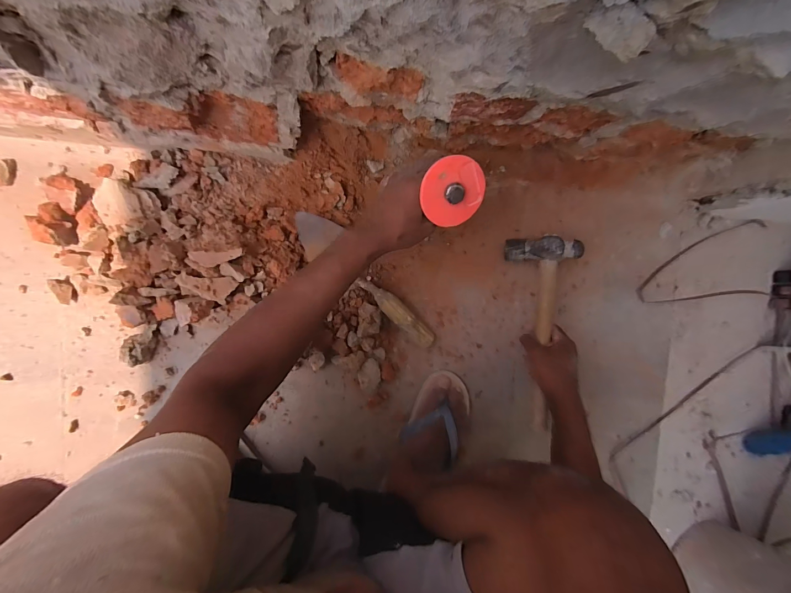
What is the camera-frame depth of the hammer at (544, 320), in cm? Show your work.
Edges: (575, 239), (536, 428)
Physical size across the line of sight ~ 30.8 cm
Size in the image = sqrt((575 - 536)**2 + (428 - 239)**2) = 193 px
Focal length ~ 340 px
Depth = focal length * physical size / size in the image = 340 * 30.8 / 193 = 54.3 cm
